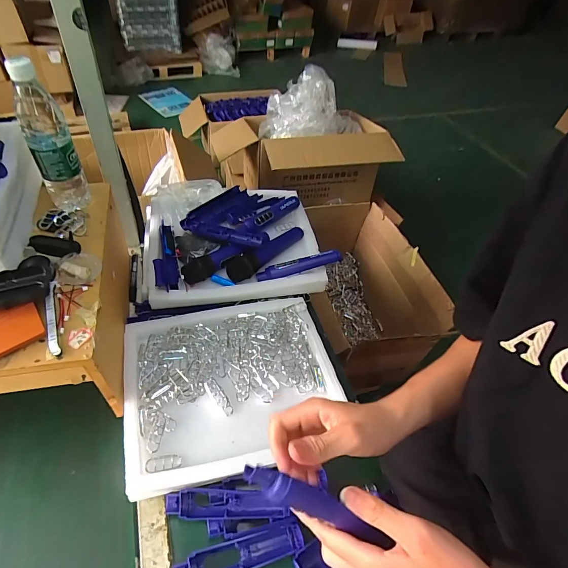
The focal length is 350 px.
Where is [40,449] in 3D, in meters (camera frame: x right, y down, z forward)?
(-0.392, 0.266, 0.514)

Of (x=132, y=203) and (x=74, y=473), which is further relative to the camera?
(x=132, y=203)

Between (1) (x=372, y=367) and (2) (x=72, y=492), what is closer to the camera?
(2) (x=72, y=492)

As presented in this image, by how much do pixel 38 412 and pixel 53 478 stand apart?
11.3cm

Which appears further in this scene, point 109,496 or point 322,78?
point 322,78

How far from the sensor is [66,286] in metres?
0.470

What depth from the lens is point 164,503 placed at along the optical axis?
49.6 cm

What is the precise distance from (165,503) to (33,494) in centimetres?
20.1

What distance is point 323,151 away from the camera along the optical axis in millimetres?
1386

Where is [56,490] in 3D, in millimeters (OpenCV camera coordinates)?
(-344, 310, 485)

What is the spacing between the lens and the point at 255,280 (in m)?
0.697

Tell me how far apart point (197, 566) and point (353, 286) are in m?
1.060

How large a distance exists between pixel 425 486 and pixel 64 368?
17.87 inches

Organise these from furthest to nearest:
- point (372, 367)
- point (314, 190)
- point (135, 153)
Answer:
point (314, 190), point (135, 153), point (372, 367)

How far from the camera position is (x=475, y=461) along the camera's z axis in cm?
32.6

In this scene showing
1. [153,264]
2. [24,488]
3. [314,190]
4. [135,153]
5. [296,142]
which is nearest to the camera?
[24,488]

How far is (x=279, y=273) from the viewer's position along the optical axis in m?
0.701

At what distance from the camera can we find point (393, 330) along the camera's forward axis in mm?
1280

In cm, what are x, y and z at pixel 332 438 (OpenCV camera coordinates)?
(3.9, 13.5, 31.6)

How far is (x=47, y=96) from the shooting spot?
1.540 feet

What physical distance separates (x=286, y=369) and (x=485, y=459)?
0.347m

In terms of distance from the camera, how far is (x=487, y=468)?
0.324 metres

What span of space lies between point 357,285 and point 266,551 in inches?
40.11
